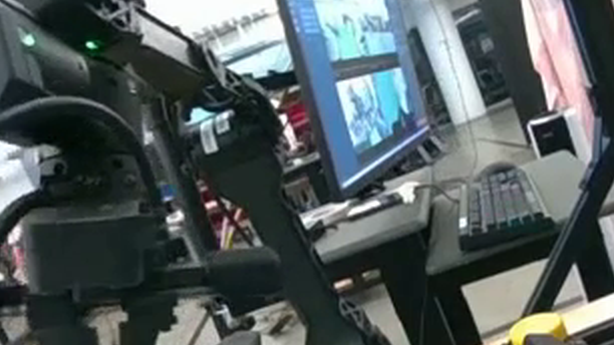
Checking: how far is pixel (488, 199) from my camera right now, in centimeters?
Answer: 123.8 centimeters
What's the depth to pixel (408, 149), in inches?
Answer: 54.3 inches
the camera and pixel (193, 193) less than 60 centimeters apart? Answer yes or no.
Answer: No
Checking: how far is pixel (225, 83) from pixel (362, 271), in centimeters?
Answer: 63.7 centimeters
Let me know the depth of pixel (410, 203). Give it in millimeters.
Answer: 1279 millimeters
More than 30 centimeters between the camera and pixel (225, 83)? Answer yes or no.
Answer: Yes
